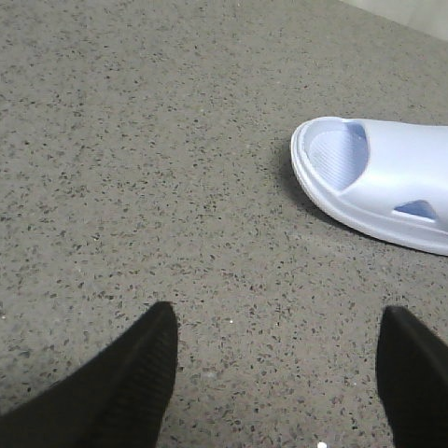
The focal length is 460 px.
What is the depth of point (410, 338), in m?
0.094
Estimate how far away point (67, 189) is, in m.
0.259
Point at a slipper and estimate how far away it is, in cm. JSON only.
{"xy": [411, 186], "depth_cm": 29.6}
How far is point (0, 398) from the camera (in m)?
0.191
